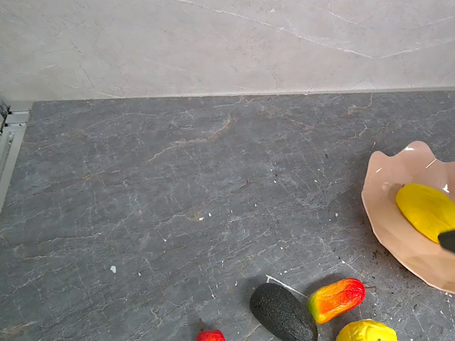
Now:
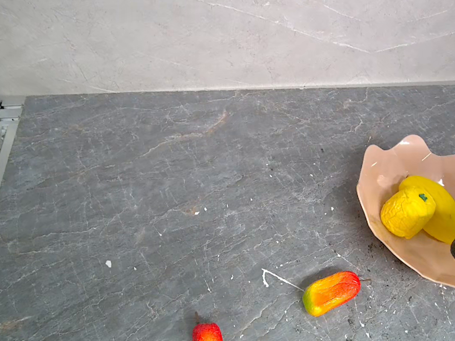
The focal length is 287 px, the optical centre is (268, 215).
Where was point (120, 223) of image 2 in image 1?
[125, 228]
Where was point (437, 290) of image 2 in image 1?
[442, 298]
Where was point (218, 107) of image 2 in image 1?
[223, 113]
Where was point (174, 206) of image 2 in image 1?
[179, 211]
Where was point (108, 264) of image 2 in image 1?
[113, 269]
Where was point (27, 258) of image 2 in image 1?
[33, 263]
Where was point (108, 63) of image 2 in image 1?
[115, 69]
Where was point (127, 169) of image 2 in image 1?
[132, 174]
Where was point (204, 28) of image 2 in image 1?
[209, 34]
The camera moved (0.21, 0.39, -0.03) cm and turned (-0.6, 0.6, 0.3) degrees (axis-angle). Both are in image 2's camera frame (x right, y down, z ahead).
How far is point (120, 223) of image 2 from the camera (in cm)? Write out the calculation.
Same point in image 1: (125, 228)
Lens distortion: small
Without the rotation = (125, 228) rotated by (0.6, -0.6, -0.3) degrees = (121, 226)
Shift in y = 226 - 223 = 3 px, too small to triangulate
Estimated depth ≈ 40.5 cm
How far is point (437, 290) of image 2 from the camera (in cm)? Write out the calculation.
Same point in image 1: (442, 298)
Lens distortion: small
Without the rotation = (442, 298) rotated by (0.6, -0.6, -0.3) degrees = (438, 293)
Shift in y = 293 - 290 = 3 px, too small to triangulate
Estimated depth ≈ 41.8 cm
